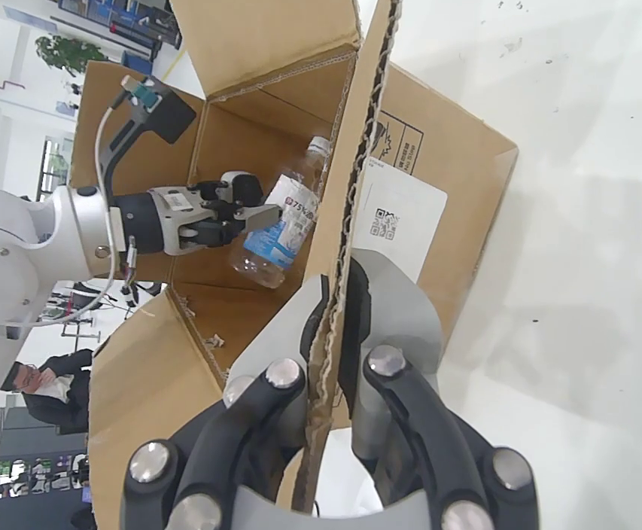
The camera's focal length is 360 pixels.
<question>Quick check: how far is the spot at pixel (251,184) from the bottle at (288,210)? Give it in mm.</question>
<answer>57</answer>
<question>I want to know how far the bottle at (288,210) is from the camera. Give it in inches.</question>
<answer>14.8</answer>
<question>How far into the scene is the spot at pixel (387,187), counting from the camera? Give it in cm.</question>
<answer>20.7</answer>
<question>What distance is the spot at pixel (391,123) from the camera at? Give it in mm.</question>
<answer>196</answer>
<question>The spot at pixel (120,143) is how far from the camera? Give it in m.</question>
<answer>0.294</answer>
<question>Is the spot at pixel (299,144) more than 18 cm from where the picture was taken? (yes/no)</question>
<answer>Yes</answer>
